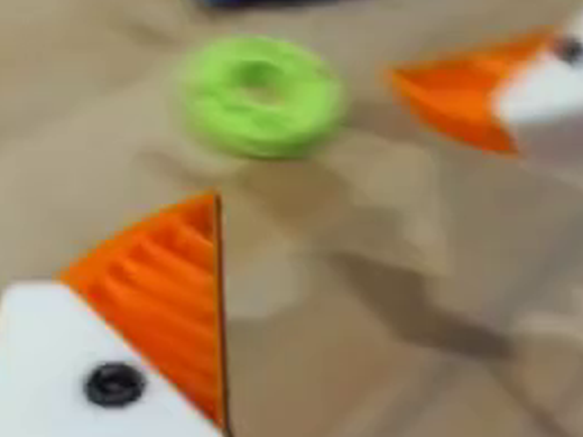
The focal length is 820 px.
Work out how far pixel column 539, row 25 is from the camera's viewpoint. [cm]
Approximately 59.0 cm.

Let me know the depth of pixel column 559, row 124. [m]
Estimated at 0.263 m.

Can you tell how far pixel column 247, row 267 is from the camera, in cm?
Roughly 42.1 cm.

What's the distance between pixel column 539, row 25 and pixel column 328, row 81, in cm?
About 19.2 cm.

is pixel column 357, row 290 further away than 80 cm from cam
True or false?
false

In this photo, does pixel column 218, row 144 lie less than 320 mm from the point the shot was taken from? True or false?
false

